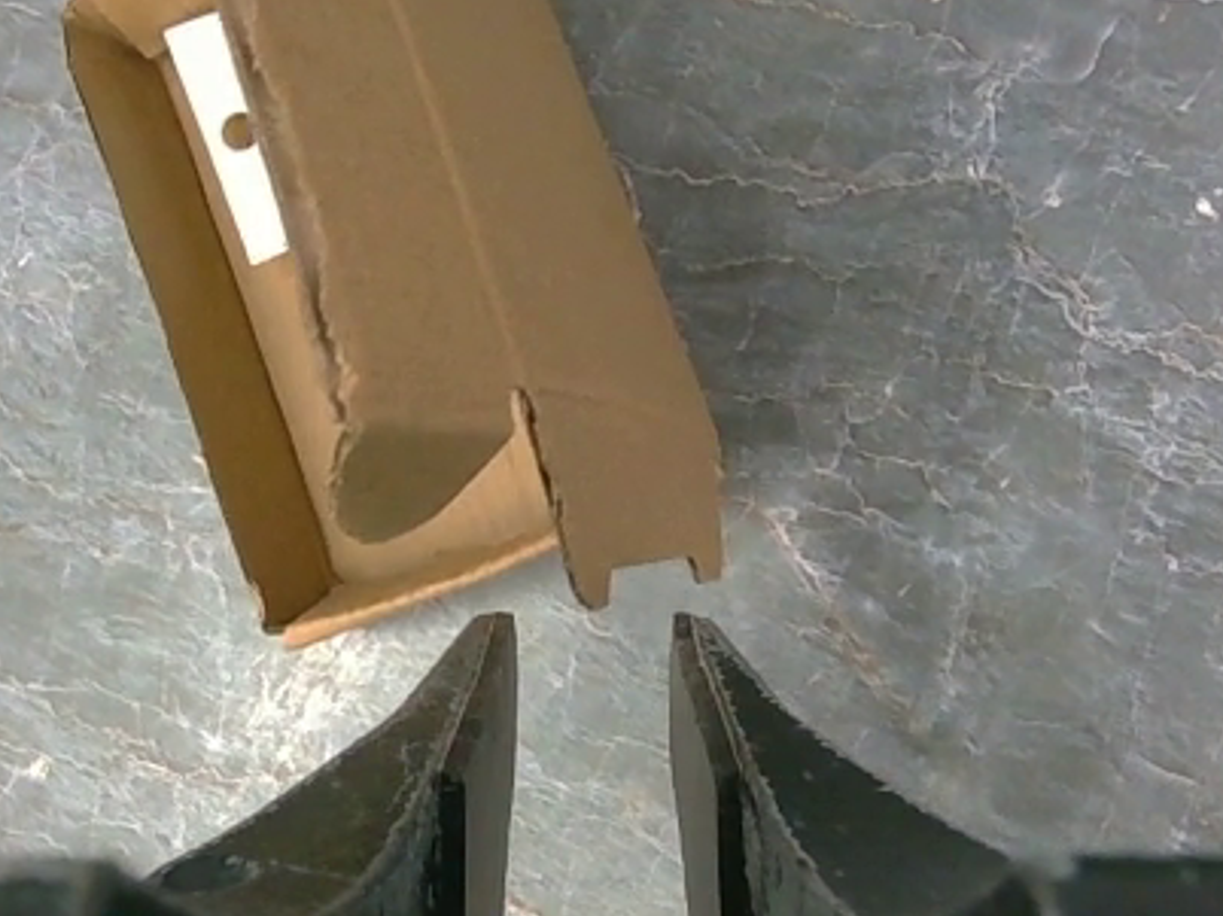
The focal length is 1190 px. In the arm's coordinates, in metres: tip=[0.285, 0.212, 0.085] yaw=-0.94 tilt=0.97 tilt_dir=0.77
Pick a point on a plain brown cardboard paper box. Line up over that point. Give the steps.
Plain brown cardboard paper box: at (445, 391)
Spot straight below the gripper: (670, 624)
Error right in the image ≈ -0.007 m
Error up in the image ≈ 0.026 m
Image right, in the arm's axes = (cos(yaw), sin(yaw)) = (cos(-0.94), sin(-0.94)) = (0.590, -0.808)
Image up, in the arm's axes = (-sin(yaw), cos(yaw)) = (0.808, 0.590)
Move = error right × image right + error up × image up = -0.007 × (0.590, -0.808) + 0.026 × (0.808, 0.590) = (0.017, 0.021) m
New position = tip + move = (0.285, 0.212) + (0.017, 0.021) = (0.302, 0.233) m
Length of the move = √(0.017² + 0.021²) = 0.027 m
Lined up before moving (within 0.02 m)? 0.027 ≥ 0.02, so no
